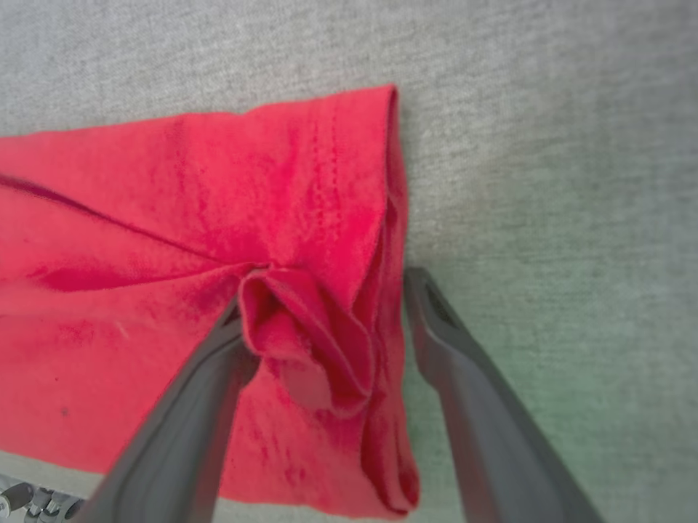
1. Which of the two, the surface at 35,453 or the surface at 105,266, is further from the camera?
The surface at 35,453, by depth.
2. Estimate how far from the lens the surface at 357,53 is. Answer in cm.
Somewhere near 9 cm.
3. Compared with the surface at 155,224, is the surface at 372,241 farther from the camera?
No
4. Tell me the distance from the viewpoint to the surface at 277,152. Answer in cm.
I'd estimate 9 cm.
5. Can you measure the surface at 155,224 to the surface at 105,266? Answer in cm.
About 3 cm.
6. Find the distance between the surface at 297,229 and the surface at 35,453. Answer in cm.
Best guess: 19 cm.
